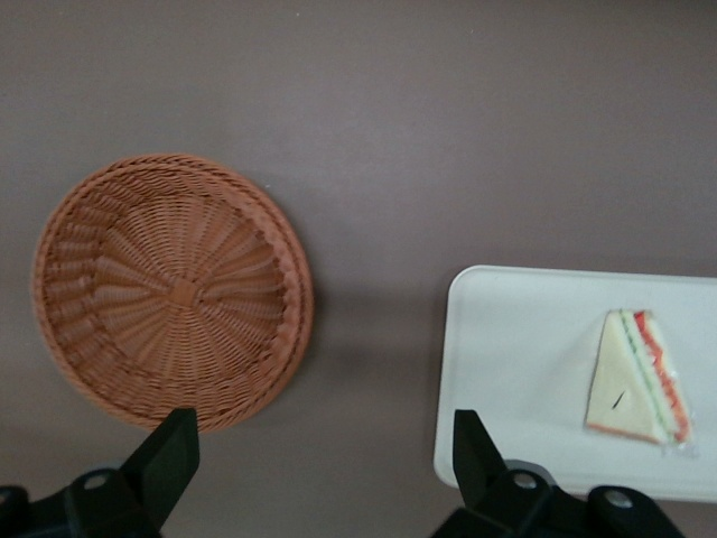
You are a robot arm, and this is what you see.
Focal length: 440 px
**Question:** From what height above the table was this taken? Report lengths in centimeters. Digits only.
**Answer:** 48.6

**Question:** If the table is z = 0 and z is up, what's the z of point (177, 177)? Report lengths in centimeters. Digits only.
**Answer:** 3.7

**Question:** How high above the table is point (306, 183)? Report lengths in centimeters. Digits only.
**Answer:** 0.0

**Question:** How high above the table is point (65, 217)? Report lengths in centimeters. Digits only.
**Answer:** 5.1

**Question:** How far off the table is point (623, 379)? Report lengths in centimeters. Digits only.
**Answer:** 2.2

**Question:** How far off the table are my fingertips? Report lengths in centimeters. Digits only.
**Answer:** 33.0

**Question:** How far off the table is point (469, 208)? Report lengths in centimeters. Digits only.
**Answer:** 0.0

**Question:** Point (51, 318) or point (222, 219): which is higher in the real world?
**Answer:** point (51, 318)

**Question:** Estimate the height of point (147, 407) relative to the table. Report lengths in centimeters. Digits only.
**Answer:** 3.8

